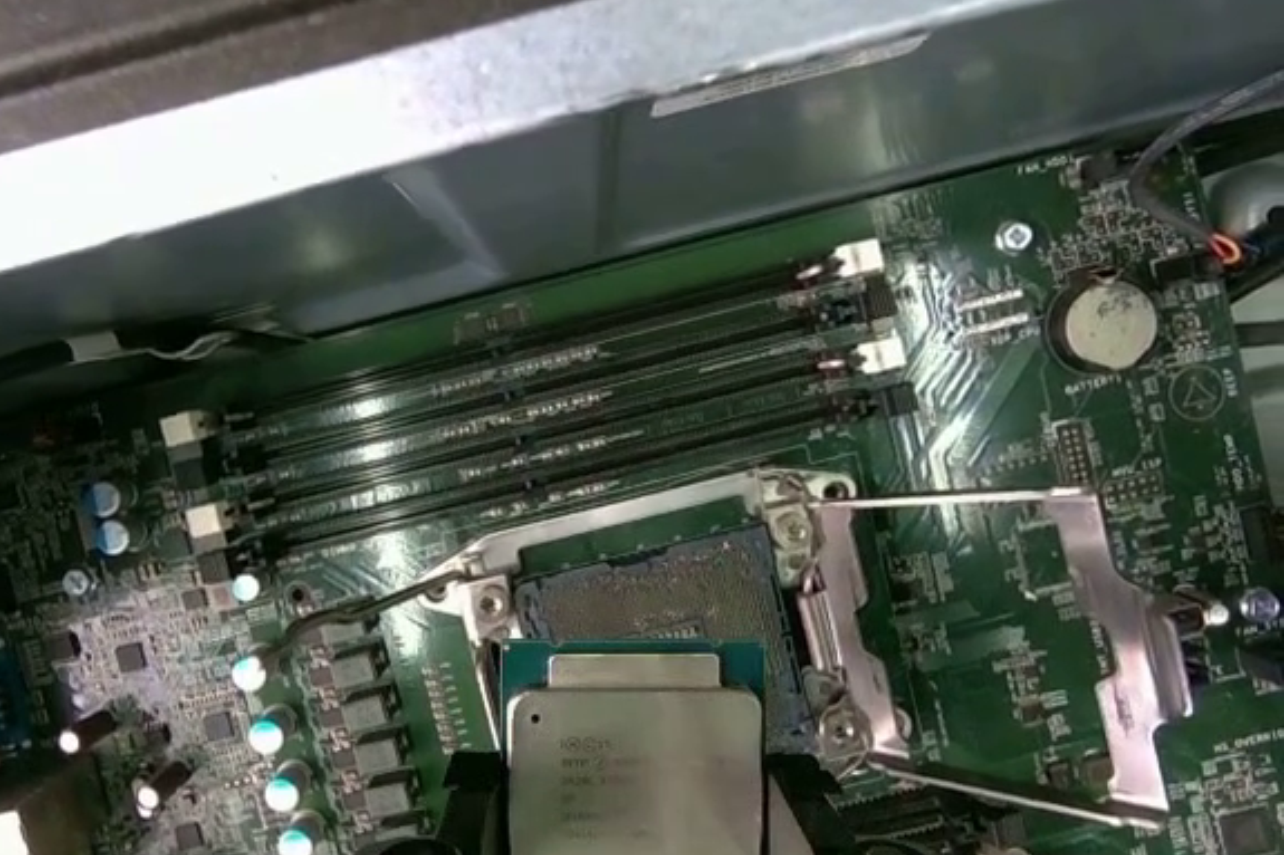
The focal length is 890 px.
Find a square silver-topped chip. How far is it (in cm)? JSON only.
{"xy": [637, 786], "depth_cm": 14.6}
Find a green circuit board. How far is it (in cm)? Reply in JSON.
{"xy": [374, 447], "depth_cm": 20.4}
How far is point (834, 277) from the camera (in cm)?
18.8
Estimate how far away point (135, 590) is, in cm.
20.8
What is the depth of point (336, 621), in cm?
20.4
